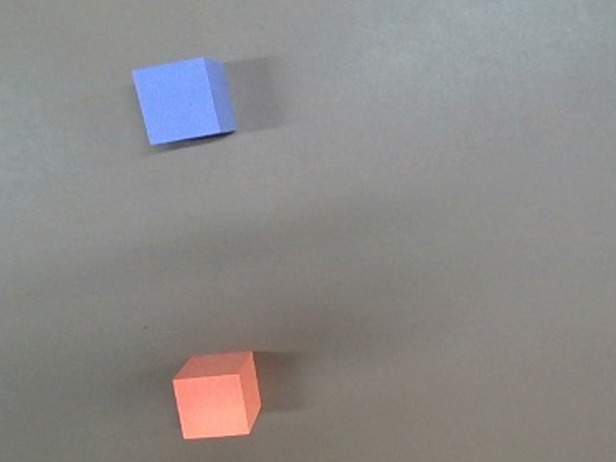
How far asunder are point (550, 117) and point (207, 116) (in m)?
0.30

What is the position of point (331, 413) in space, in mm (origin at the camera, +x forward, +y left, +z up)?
(634, -23, -184)

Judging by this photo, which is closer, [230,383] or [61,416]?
[230,383]

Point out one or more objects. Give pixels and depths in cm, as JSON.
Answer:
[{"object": "purple cube", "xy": [185, 103], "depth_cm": 53.2}, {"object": "orange cube", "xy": [218, 396], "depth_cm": 58.1}]

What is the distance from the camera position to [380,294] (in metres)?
0.60

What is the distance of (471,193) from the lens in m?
0.58

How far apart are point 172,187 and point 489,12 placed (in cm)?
32.2

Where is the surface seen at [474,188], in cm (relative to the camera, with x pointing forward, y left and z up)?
(57.5, -15.2, 3.8)

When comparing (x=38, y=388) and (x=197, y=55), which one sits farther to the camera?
(x=38, y=388)

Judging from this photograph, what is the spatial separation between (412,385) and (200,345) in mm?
212

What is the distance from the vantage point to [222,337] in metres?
0.63

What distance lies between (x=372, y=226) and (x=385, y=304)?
76 millimetres

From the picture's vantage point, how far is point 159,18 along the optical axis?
58.2cm

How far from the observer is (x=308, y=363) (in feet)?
2.06

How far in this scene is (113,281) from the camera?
634 millimetres

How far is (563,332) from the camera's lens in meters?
0.59

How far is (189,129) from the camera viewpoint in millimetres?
536

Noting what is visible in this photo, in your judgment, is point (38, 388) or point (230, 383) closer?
point (230, 383)
